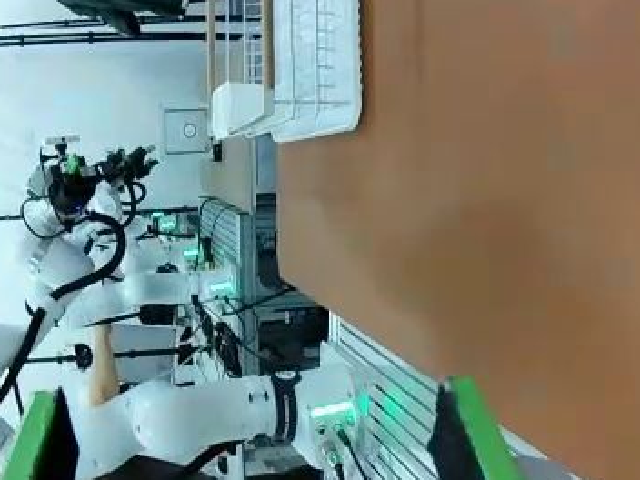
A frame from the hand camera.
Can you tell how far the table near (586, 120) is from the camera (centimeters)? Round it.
47 cm
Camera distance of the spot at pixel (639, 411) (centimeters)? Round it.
42 cm
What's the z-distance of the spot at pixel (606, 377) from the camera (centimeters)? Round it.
46 cm
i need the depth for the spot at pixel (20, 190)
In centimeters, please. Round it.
333 cm
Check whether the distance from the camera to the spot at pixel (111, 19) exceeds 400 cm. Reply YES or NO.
NO
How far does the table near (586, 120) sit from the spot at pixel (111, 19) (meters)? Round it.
2.68 m
